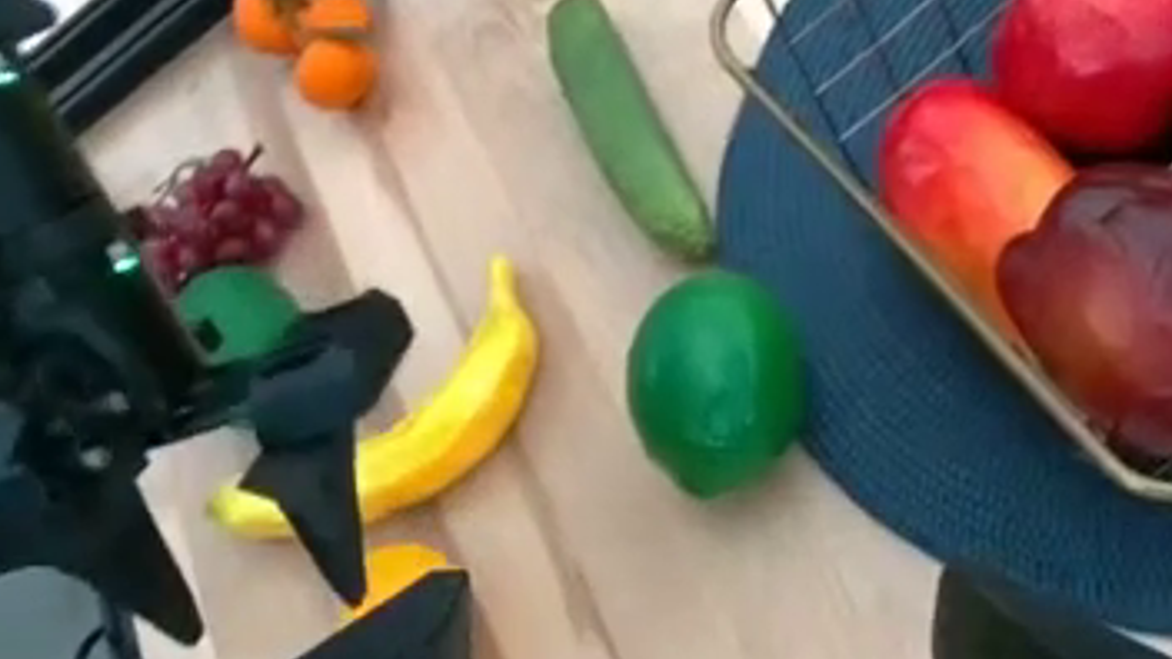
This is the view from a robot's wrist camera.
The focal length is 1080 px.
To avoid crossing, the arm entering from the image's left edge should take which object, the cucumber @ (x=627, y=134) or the banana?
Answer:
the banana
With y growing downward, would a filter keeping objects whose y is smaller than the y of the banana keep the cucumber?
Answer:
yes
If the image were flipped so that up becomes down, which side of the green fruit @ (x=714, y=351) would the banana be on, left or right?
Answer:
left
